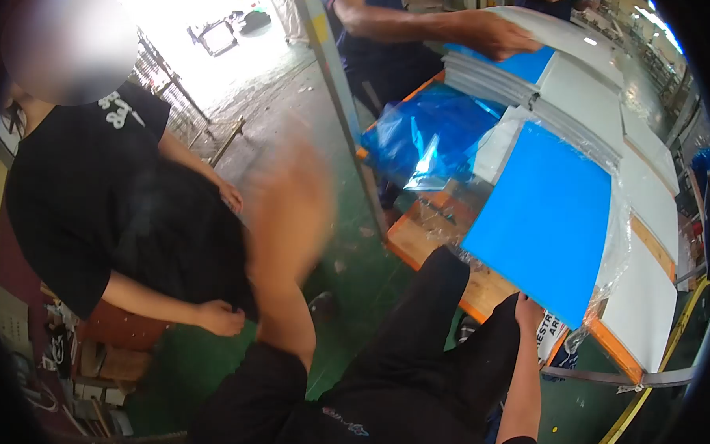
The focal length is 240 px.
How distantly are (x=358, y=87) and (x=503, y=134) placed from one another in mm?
517

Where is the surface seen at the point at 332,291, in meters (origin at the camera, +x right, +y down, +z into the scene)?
(-0.109, 0.332, 1.115)

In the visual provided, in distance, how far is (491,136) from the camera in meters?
0.402

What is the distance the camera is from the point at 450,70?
1.713 ft

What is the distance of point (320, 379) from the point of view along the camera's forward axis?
966mm

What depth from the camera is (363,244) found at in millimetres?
1244

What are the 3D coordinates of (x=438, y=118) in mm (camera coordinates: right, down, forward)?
(197, -247, 512)

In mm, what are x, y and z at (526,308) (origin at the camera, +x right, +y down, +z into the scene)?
(423, 211, 456)

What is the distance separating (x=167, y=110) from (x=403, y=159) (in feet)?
2.050

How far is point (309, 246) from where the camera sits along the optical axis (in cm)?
20.8

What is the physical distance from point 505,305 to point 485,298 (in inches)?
12.95

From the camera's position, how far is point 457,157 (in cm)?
41.9

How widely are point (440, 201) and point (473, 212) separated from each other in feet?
0.225

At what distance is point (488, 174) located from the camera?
377 mm

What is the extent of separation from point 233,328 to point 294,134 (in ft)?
5.490

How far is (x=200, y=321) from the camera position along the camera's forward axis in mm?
414

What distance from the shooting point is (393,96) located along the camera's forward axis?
2.485 ft

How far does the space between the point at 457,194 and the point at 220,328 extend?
570 mm
